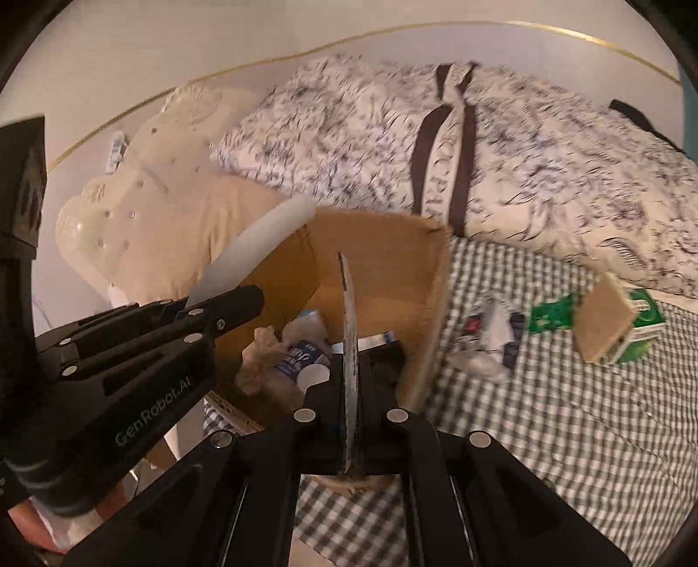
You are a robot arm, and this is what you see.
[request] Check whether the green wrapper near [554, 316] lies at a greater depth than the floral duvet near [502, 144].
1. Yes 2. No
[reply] 2
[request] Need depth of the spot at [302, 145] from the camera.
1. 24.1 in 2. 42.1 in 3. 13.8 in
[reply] 1
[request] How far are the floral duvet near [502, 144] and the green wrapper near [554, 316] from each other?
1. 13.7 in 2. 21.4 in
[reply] 1
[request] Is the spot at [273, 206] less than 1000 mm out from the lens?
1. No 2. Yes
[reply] 2
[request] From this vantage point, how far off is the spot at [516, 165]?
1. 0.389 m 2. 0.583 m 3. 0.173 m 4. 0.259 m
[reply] 1
